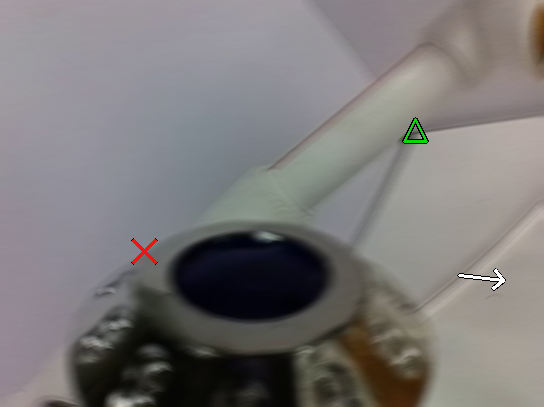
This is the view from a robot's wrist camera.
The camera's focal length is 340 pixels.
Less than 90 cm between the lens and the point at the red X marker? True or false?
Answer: true
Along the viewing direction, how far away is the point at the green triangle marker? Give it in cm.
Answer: 78.8 cm
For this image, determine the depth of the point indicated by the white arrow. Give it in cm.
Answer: 39.7 cm
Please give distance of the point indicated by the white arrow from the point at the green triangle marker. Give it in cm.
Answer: 48.7 cm
